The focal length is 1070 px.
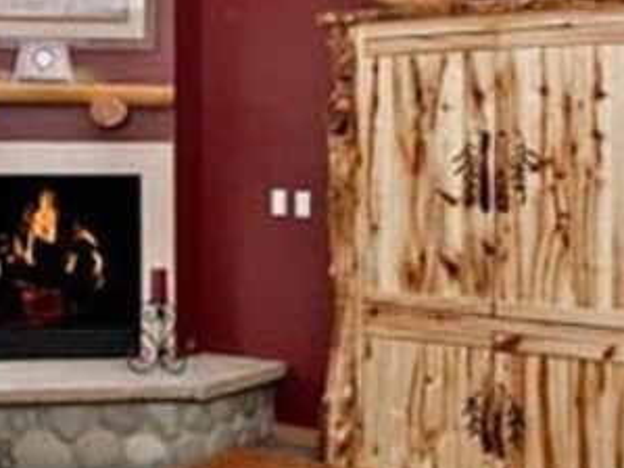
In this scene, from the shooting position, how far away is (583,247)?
11.8 ft

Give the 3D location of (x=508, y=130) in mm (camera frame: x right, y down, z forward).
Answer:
(647, -345, 3695)

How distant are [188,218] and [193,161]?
0.27 meters

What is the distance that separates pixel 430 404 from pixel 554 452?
0.45m

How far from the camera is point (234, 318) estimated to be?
16.7 ft

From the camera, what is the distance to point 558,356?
142 inches

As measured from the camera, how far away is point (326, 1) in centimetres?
480

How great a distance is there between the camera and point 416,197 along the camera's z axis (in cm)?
389

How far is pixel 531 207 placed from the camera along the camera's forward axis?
12.0 ft

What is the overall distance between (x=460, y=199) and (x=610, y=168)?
51 cm

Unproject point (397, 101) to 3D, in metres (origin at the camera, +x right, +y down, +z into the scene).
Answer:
(0.30, -0.47, 3.91)

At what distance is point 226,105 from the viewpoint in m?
5.07

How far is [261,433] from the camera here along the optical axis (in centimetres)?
485

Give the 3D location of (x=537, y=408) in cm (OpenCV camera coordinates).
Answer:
(74, 58, 365)

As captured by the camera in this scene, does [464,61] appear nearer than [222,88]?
Yes

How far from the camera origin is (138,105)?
15.8 ft

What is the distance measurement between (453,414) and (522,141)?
38.2 inches

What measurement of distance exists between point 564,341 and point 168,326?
1.93 meters

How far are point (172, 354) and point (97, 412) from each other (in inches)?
23.1

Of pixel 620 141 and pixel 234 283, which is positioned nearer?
pixel 620 141
